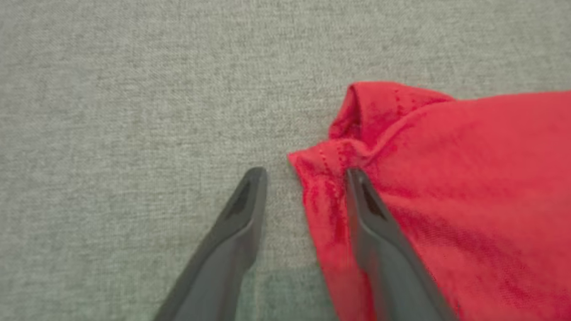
- What distance separates the bunched red hem seen at x=328, y=159 from the camera?
- About 100 mm.
- the garment seen at x=522, y=196 or the spot at x=84, y=29 nearer to camera
- The garment seen at x=522, y=196.
- Next, the distance between the spot at x=96, y=294 and the garment seen at x=522, y=196.
- About 134 mm.
- In this image, is the spot at x=96, y=294 over 40 mm away from the camera? Answer yes or no.
- Yes.
- is the spot at x=0, y=196 closer than 40 mm to the camera
Answer yes or no.
- No.
- Could you figure out which of the spot at x=90, y=4 and the spot at x=425, y=241 is farther away?
- The spot at x=90, y=4.
